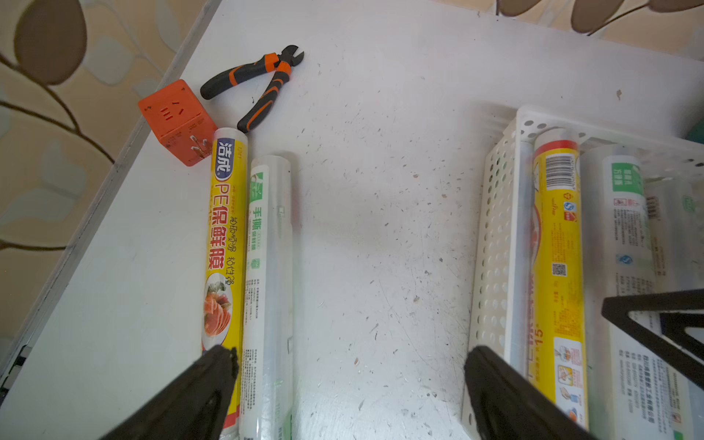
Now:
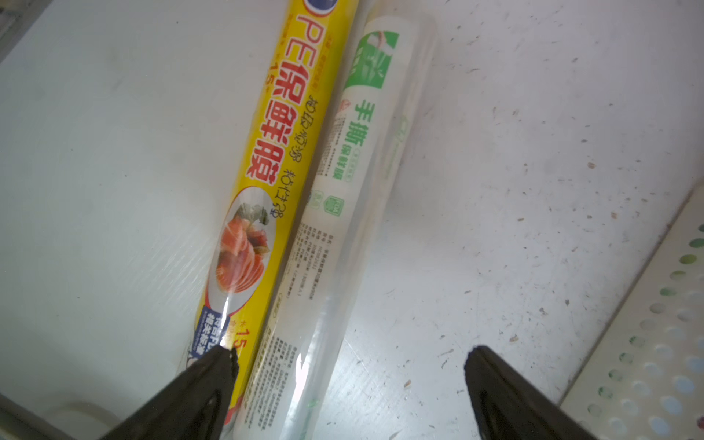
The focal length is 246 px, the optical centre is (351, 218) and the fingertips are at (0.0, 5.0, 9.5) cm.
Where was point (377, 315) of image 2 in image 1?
[319, 323]
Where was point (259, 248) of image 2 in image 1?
[224, 305]
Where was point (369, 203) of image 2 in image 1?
[278, 253]
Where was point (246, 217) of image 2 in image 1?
[213, 290]
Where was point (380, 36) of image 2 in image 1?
[255, 176]
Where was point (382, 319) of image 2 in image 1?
[323, 324]
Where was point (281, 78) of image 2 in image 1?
[214, 215]
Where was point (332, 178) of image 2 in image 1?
[252, 250]
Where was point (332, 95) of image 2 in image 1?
[246, 211]
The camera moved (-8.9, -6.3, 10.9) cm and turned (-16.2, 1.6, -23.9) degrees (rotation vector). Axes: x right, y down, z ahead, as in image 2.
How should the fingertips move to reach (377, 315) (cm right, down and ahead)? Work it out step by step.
Match in image 1: (319, 323)
Lens distortion: small
With the camera's turn undone = (319, 323) rotated by (16.2, -1.6, 23.9) degrees = (291, 229)
Parallax in x = 291 - 377 = -86 px
Pixels from centre = 291 - 351 = -60 px
Depth = (focal length * move right - pixels from centre * move ahead) / parallax = (246 * (-8.9) - (-60) * 10.9) / (-86) = (-2189.4 - (-654)) / (-86) = -1535.4 / (-86) = 17.9 cm
Right of the camera ≈ 1.9 cm
Down from the camera ≈ 6.6 cm
Offset = (right, down, depth) - fingertips = (1.9, 6.6, 17.9) - (0.0, 5.0, 9.5) = (1.9, 1.6, 8.4) cm
Between the fingers? no
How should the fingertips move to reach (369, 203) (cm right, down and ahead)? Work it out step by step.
Match in image 1: (278, 253)
Lens distortion: small
With the camera's turn undone = (278, 253) rotated by (16.2, -1.6, 23.9) degrees = (276, 150)
Parallax in x = 276 - 369 = -93 px
Pixels from centre = 276 - 351 = -75 px
Depth = (focal length * move right - pixels from centre * move ahead) / parallax = (246 * (-8.9) - (-75) * 10.9) / (-93) = (-2189.4 - (-817.5)) / (-93) = -1371.9 / (-93) = 14.8 cm
Right of the camera = (x - centre x) * depth / focal length = (369 - 351) * 14.8 / 246 = 1.1 cm
Down from the camera = (y - centre y) * depth / focal length = (203 - 218) * 14.8 / 246 = -0.9 cm
Offset = (right, down, depth) - fingertips = (1.1, -0.9, 14.8) - (0.0, 5.0, 9.5) = (1.1, -5.9, 5.3) cm
Between the fingers? no
